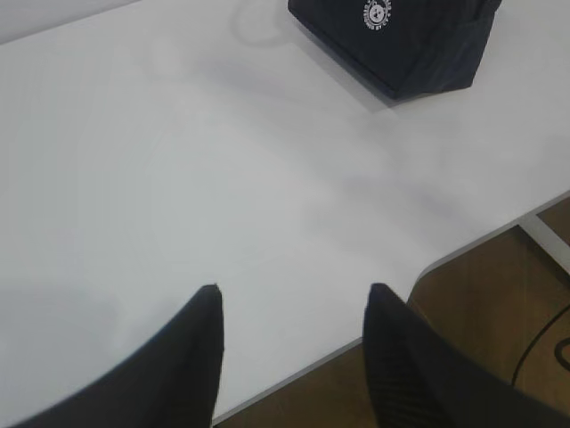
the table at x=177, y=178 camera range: 468 mm.
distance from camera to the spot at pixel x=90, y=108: 542 mm.
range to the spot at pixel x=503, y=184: 428 mm.
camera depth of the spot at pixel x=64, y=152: 501 mm.
